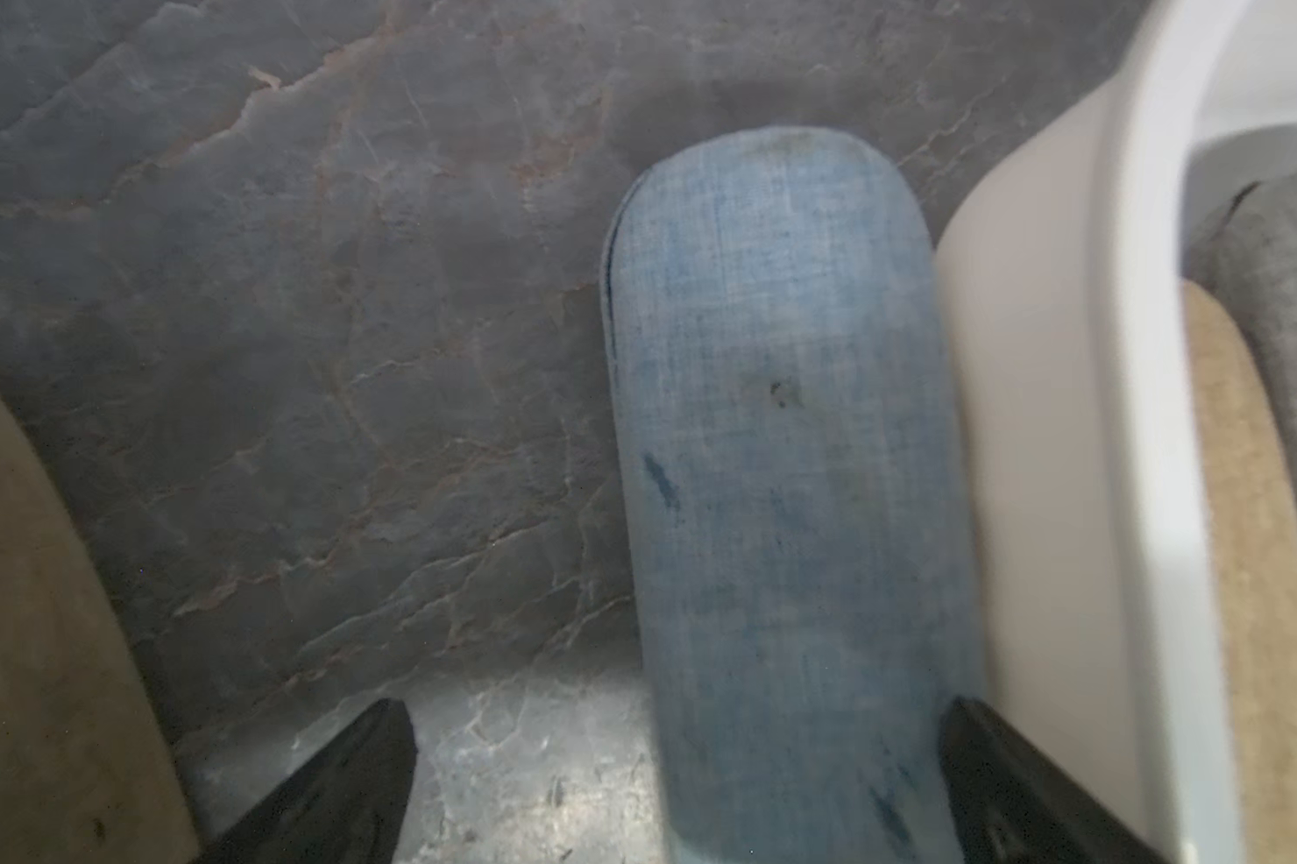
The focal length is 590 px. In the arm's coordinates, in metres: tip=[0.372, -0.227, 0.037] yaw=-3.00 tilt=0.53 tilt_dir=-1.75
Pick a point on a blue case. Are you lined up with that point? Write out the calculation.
Blue case: pixel (783, 493)
Where the gripper would land: (676, 709)
Offset right in the picture ≈ 0.016 m
Offset up in the picture ≈ 0.034 m
Picture right, in the arm's axes = (cos(yaw), sin(yaw)) = (cos(-3.00), sin(-3.00)) = (-0.990, -0.141)
Picture up, in the arm's axes = (-sin(yaw), cos(yaw)) = (0.141, -0.990)
Move = offset right · picture right + offset up · picture up = 0.016 · (-0.990, -0.141) + 0.034 · (0.141, -0.990) = (-0.011, -0.036) m
New position = tip + move = (0.372, -0.227) + (-0.011, -0.036) = (0.361, -0.263) m
Length of the move = √((-0.011)² + (-0.036)²) = 0.038 m
Lined up (within 0.02 m)? 0.038 ≥ 0.02, so no
